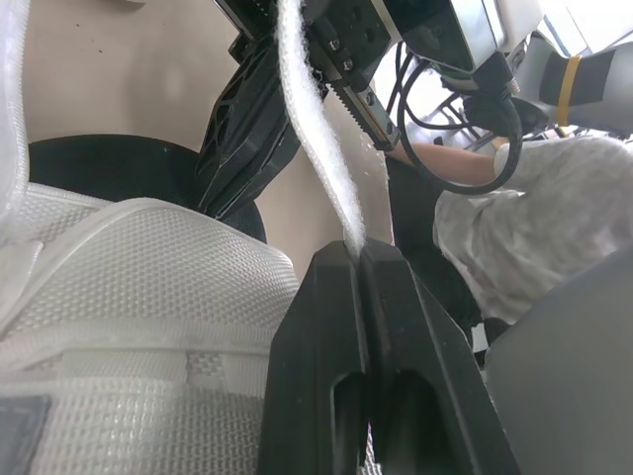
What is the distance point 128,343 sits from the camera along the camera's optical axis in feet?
0.243

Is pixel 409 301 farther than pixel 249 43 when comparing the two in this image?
No

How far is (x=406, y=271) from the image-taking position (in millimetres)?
72

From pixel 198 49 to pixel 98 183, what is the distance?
13.2cm

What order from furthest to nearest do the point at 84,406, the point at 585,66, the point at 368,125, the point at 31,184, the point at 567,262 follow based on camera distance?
the point at 567,262
the point at 585,66
the point at 368,125
the point at 31,184
the point at 84,406

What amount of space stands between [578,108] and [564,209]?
60.4 centimetres

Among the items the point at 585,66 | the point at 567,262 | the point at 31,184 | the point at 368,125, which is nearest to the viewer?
the point at 31,184

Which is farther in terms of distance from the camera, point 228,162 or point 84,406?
point 228,162

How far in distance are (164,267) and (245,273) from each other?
21 millimetres

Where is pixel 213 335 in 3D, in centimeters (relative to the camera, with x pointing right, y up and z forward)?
(-2.3, -2.2, 8.5)

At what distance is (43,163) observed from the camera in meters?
0.114

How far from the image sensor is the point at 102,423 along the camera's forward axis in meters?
0.062

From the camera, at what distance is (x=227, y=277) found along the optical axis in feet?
0.329

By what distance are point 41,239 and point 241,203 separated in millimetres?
66

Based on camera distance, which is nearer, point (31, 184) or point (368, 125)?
point (31, 184)

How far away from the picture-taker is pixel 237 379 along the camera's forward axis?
0.261 feet

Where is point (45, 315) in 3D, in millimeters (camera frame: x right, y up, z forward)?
(-53, -15, 74)

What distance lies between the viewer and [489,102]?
18.4 centimetres

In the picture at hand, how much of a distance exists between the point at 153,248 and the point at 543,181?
2.906 feet

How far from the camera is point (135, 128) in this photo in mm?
164

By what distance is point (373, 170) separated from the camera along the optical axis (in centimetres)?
31.7

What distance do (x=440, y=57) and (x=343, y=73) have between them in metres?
0.036

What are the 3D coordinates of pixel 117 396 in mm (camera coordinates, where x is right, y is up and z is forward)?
(-34, -27, 65)
